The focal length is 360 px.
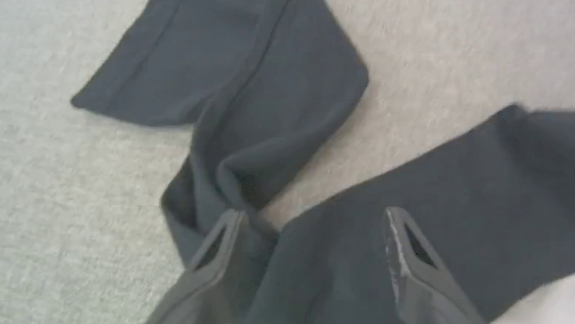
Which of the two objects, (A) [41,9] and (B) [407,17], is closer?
(B) [407,17]

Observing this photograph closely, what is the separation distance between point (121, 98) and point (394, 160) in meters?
0.151

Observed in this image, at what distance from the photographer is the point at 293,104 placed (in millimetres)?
187

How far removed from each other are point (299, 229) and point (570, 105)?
0.158 meters

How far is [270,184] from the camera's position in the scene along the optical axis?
0.170 metres

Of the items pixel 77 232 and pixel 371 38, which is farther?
pixel 371 38

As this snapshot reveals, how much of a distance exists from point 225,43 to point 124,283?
13.6cm

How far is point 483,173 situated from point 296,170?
0.087 meters

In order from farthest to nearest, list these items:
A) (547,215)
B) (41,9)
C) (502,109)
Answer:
(41,9), (502,109), (547,215)

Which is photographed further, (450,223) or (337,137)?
(337,137)

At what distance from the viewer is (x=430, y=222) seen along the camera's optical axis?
0.153 metres

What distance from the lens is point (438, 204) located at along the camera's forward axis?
6.15 inches

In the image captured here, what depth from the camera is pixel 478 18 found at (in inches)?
8.53

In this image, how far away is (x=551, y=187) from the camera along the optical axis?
14.9cm

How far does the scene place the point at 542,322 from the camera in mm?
133

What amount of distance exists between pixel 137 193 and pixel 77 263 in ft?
0.128

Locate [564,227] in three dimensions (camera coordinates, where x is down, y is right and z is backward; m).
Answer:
(0.028, 0.119, -0.142)

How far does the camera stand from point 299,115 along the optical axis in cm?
18.4

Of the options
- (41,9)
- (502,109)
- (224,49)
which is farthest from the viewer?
(41,9)

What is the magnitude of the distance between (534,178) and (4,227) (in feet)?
0.816

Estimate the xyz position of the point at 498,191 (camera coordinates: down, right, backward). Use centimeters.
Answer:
(1.3, 9.4, -15.3)

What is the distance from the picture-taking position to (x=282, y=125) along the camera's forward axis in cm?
18.2

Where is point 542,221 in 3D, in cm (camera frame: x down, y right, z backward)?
(2.6, 11.0, -14.4)
